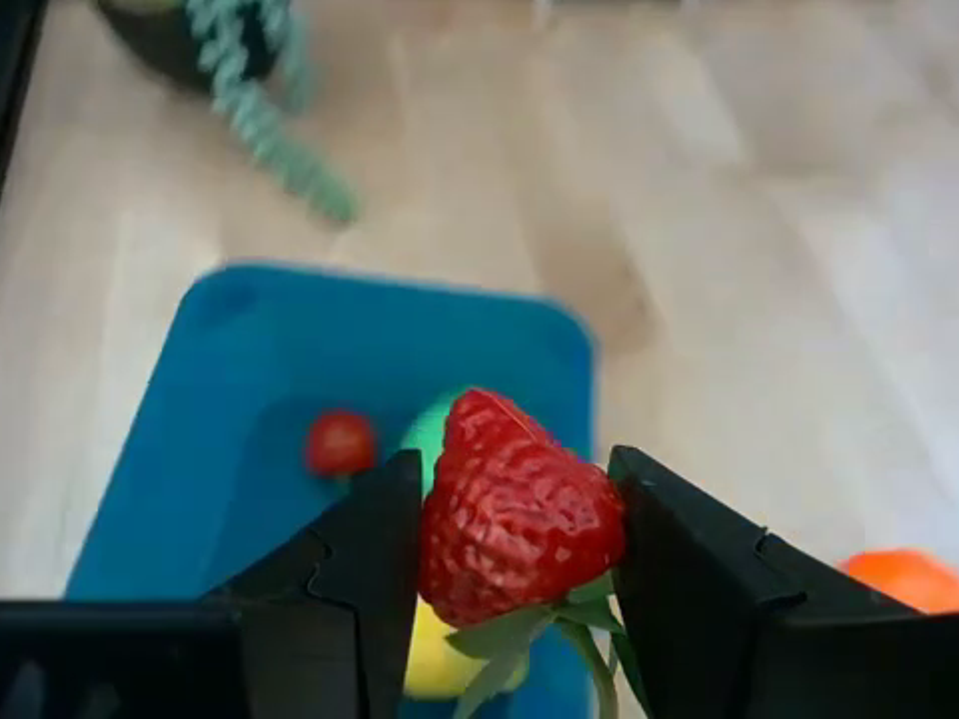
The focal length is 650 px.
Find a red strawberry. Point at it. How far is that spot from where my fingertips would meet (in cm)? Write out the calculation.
Where the fingertips would meet: at (515, 479), depth: about 11.0 cm
Red strawberry: at (522, 538), depth: about 8.4 cm
Ahead = object depth - fingertip depth = 8.4 - 11.0 = -2.6 cm
Right of the fingertips: about -0.1 cm
Down from the fingertips: about 0.3 cm
Total distance = sqrt(ahead^2 + right^2 + down^2) = sqrt((-2.6)^2 + (-0.1)^2 + 0.3^2) = 2.6 cm
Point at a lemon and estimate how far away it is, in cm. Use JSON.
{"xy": [442, 670], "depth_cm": 17.4}
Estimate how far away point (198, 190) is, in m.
0.311
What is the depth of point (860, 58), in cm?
41.2
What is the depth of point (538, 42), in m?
0.397
